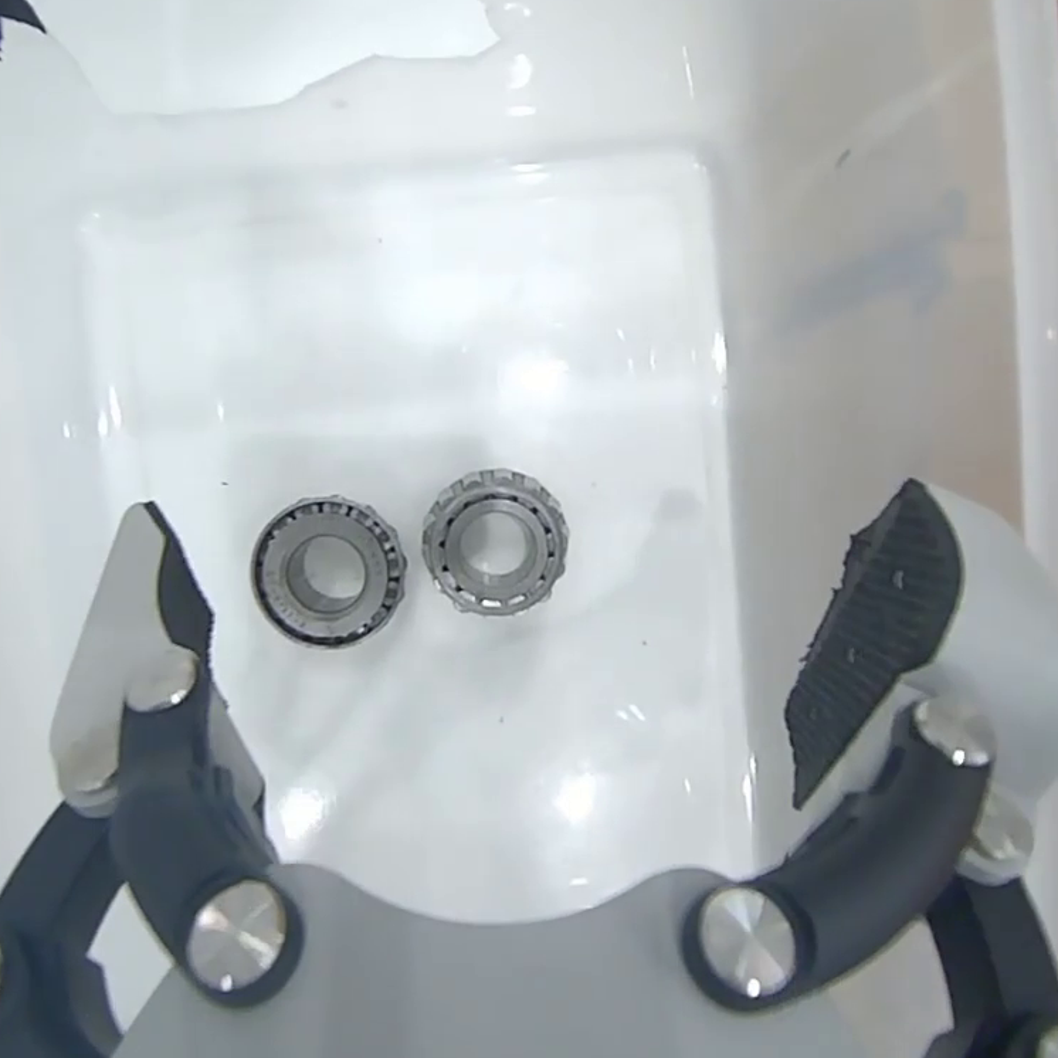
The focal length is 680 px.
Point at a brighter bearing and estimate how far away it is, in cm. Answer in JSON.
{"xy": [497, 542], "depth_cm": 17.7}
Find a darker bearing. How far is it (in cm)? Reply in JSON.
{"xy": [326, 572], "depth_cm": 17.7}
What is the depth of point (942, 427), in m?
0.11
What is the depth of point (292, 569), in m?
0.17
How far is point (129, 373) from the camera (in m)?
0.18
